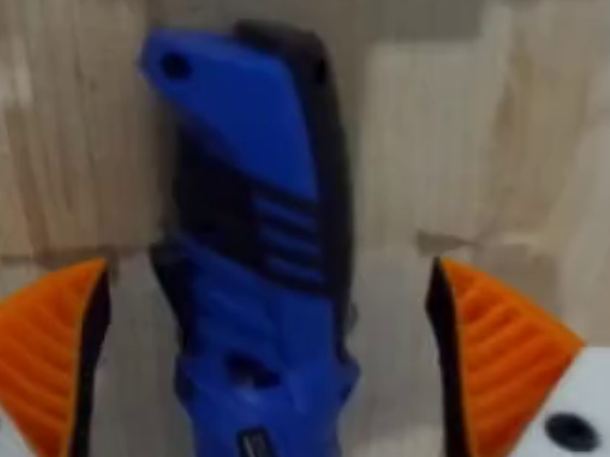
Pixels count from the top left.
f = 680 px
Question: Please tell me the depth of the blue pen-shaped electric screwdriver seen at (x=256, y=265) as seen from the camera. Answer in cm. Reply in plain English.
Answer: About 17.2 cm from the camera.

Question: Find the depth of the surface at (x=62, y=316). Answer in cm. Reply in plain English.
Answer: I'd estimate 17.5 cm.

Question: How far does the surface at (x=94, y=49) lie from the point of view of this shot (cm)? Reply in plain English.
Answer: Somewhere near 17.7 cm.

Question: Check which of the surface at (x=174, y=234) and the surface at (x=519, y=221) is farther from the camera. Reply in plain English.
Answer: The surface at (x=519, y=221) sits farther back.

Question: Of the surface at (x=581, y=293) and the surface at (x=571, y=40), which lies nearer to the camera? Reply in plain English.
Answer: The closer one is the surface at (x=571, y=40).

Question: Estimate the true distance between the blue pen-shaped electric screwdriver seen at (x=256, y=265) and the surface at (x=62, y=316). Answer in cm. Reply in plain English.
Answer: approx 5.3 cm

